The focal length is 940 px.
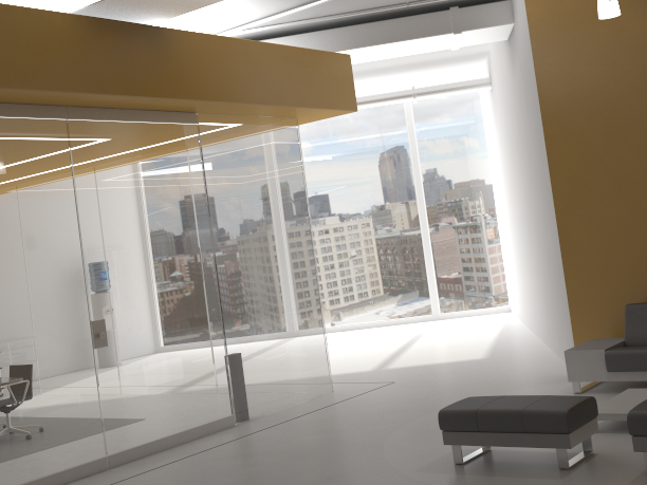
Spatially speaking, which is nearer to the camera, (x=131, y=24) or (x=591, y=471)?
(x=591, y=471)

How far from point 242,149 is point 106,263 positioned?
2.37m

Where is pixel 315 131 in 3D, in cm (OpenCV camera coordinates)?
(-16, -222, 1863)

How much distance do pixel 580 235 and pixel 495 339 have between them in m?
4.42

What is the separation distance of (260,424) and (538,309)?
5.23 metres

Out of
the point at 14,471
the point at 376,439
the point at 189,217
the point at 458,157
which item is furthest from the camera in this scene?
the point at 458,157

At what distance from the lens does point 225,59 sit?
946cm

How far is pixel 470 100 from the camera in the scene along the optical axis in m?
18.3

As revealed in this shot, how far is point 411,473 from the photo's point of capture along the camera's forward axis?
6.93 meters

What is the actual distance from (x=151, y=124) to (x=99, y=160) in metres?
0.81

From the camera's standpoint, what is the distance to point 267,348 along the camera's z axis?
10285mm

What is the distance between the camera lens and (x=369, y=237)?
18.6 m

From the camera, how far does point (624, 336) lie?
9922mm

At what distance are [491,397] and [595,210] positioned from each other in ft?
11.5

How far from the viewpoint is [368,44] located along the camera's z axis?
11604mm

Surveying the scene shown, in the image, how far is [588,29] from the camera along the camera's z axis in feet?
32.4

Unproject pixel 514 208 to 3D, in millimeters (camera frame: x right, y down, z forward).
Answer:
(2968, -532, 14742)

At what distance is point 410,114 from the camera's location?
60.3 ft

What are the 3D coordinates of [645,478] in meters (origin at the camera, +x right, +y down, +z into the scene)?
(2.04, 1.49, 6.12)

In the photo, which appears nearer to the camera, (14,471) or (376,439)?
(14,471)

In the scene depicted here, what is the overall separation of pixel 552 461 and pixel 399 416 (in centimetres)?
251

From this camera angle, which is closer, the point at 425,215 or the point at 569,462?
the point at 569,462

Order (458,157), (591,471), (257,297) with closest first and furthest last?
(591,471) → (257,297) → (458,157)
